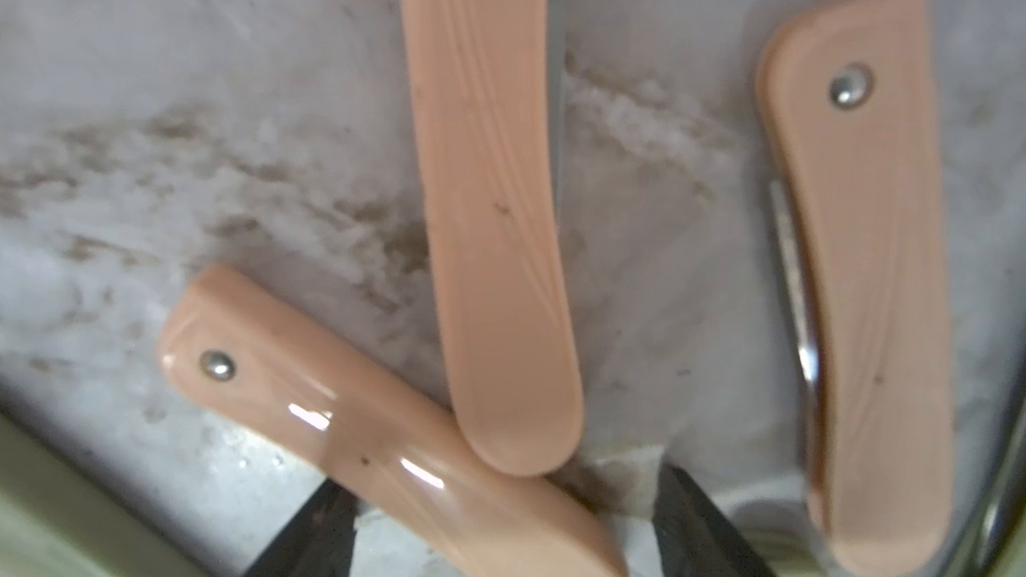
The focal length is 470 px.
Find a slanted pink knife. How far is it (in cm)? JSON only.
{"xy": [392, 457], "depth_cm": 8.3}
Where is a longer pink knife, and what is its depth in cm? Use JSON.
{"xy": [485, 171], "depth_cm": 6.9}
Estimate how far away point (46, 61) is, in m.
0.07
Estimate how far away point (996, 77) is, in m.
0.07
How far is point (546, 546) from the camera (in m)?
0.09
